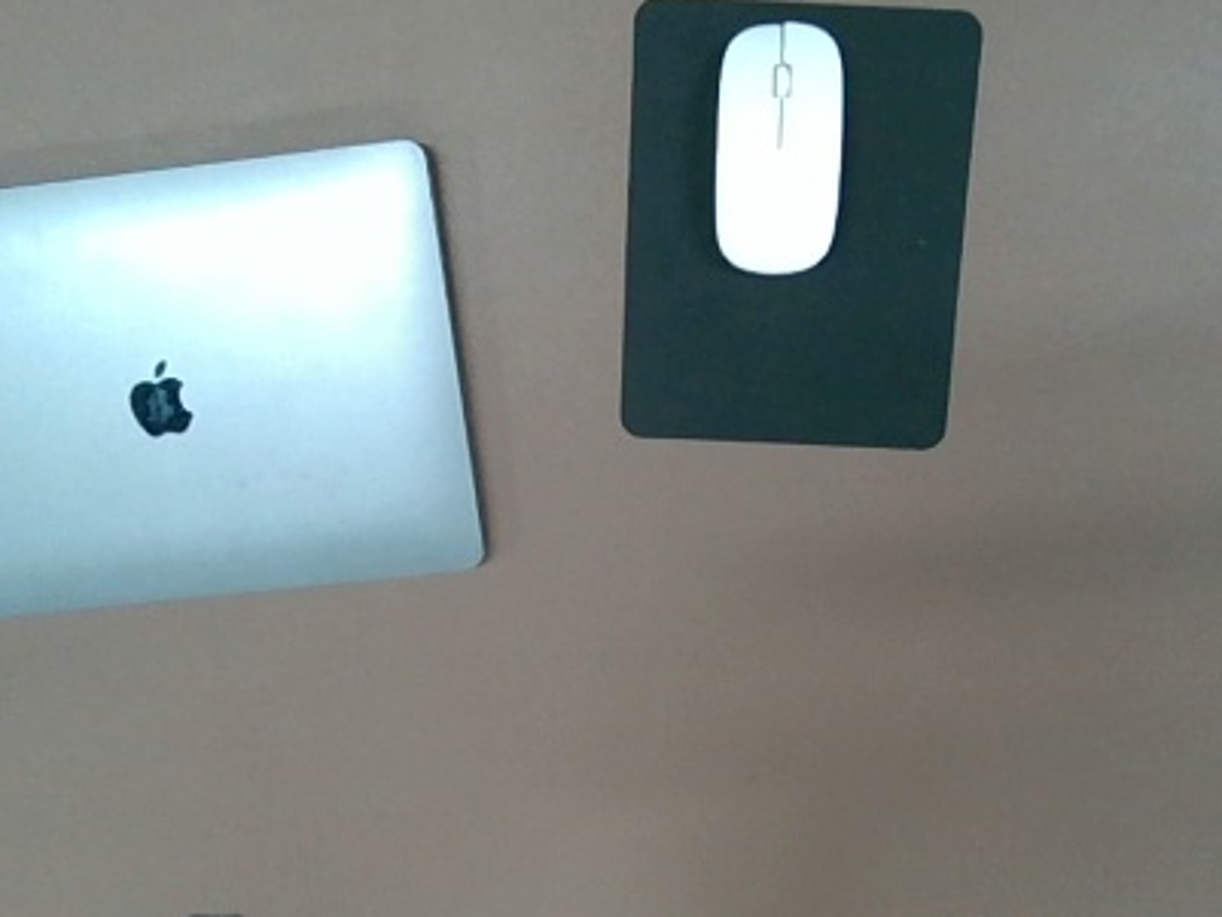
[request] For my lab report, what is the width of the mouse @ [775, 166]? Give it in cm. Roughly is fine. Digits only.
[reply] 6
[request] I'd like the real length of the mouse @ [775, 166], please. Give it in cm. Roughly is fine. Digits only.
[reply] 11
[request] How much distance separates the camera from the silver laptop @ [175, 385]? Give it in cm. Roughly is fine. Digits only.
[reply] 59
